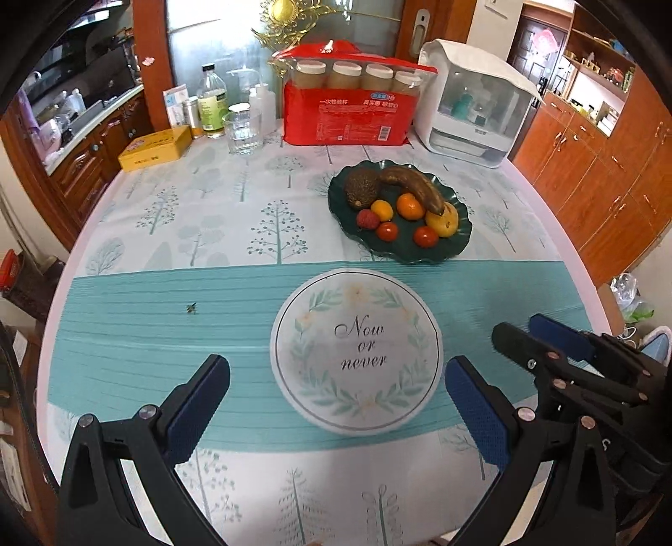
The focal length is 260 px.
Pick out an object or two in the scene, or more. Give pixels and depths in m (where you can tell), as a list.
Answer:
- yellow tin [153,148]: 0.425 m
- faceted glass [244,130]
- tablecloth [168,336]: 0.267 m

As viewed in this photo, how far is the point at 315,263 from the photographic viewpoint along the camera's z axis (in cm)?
34.2

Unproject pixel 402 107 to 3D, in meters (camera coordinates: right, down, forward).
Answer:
(0.142, -0.371, 0.436)

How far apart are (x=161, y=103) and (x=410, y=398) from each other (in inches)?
33.43

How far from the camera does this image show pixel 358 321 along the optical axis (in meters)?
0.303

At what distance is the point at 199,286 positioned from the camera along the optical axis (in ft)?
1.010

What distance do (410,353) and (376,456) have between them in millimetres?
126

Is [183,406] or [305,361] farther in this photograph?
[305,361]

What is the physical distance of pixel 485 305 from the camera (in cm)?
33.0

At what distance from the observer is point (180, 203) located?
15.27 inches

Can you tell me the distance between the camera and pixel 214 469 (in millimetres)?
197

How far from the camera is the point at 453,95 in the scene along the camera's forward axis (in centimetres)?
41.5

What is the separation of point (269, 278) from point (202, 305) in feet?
0.310

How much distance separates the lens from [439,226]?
0.357 meters

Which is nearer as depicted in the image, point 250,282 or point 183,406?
point 183,406

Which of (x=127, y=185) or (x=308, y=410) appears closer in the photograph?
(x=308, y=410)

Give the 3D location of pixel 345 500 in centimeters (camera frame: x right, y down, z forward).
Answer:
(1.1, 21.9, 19.5)

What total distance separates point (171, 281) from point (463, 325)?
0.403m
